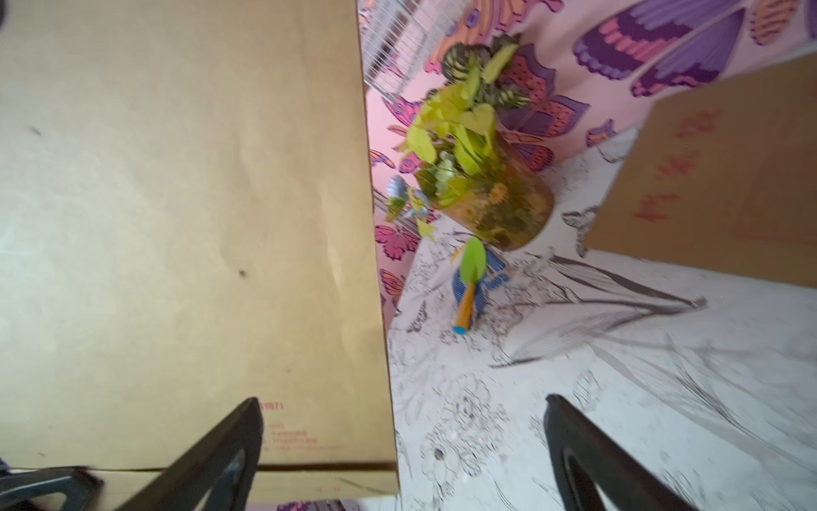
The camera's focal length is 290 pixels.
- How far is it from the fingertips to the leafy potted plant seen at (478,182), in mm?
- 433 mm.
